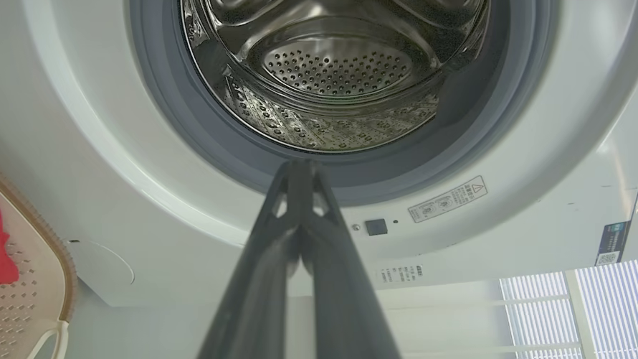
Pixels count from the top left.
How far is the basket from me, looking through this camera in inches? 15.1 in
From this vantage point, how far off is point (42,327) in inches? 14.6 in
